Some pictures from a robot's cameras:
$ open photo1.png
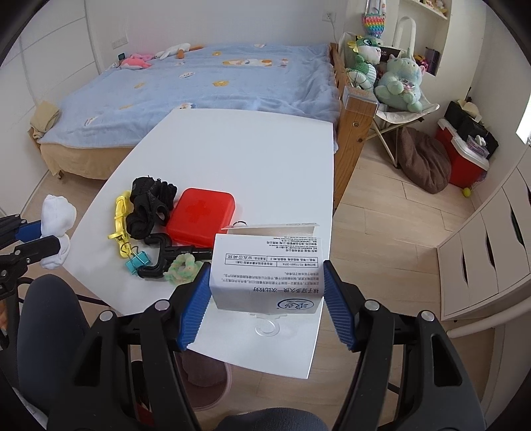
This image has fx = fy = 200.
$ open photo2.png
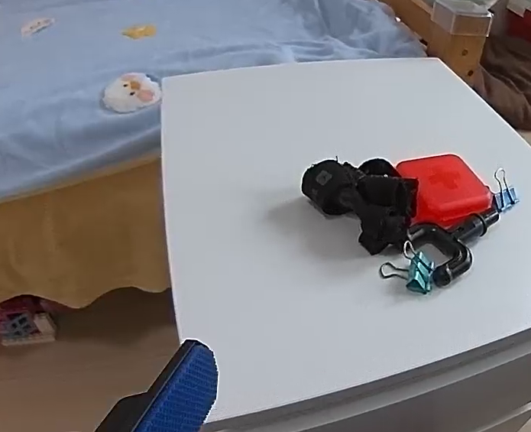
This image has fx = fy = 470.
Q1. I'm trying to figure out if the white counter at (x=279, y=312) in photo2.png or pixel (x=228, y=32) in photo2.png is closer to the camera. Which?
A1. Between pixel (x=228, y=32) in photo2.png and the white counter at (x=279, y=312) in photo2.png, the nearer to the camera turns out to be the white counter at (x=279, y=312) in photo2.png.

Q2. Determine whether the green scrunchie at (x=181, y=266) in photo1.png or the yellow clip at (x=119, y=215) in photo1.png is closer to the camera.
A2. Comparing the green scrunchie at (x=181, y=266) in photo1.png and the yellow clip at (x=119, y=215) in photo1.png, the smaller distance from the camera belongs to the green scrunchie.

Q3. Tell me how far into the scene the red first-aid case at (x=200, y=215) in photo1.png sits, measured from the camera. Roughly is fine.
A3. The red first-aid case at (x=200, y=215) in photo1.png lies at roughly 0.20 metres from the camera.

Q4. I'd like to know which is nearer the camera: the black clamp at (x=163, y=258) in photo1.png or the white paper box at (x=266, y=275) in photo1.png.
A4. Looking at the black clamp at (x=163, y=258) in photo1.png and the white paper box at (x=266, y=275) in photo1.png, what sits nearer the lens is the white paper box.

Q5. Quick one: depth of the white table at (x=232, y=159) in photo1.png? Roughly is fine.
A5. The white table at (x=232, y=159) in photo1.png has a depth from the camera of 0.28 metres.

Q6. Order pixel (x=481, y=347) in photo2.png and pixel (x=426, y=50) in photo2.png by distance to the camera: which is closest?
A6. Of pixel (x=481, y=347) in photo2.png and pixel (x=426, y=50) in photo2.png, nearest the camera position is pixel (x=481, y=347) in photo2.png.

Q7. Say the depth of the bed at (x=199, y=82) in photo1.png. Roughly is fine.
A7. Relative to the camera, the bed at (x=199, y=82) in photo1.png sits at a depth of 0.69 metres.

